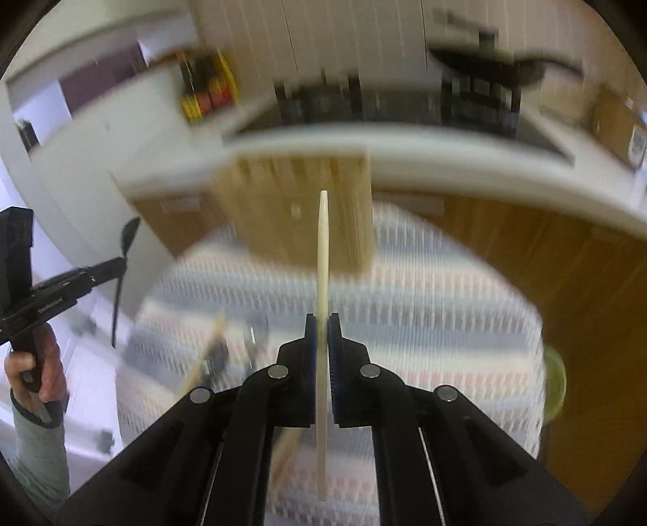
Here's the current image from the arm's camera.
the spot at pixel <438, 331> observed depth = 259 millimetres.
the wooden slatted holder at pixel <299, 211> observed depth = 257 millimetres.
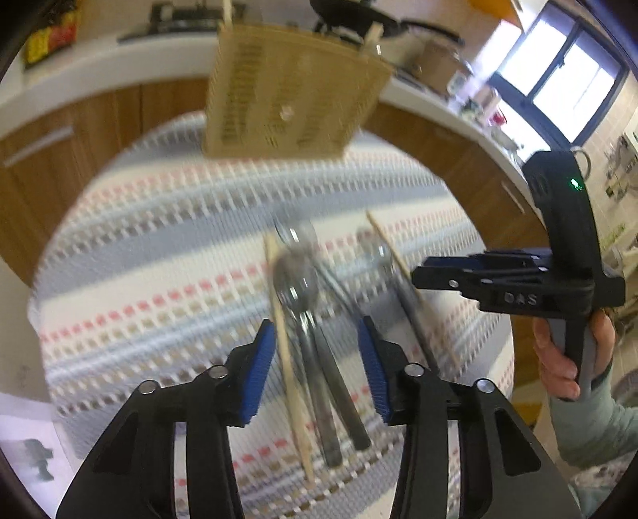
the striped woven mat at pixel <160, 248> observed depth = 168 millimetres.
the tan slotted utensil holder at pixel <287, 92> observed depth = 191 millimetres.
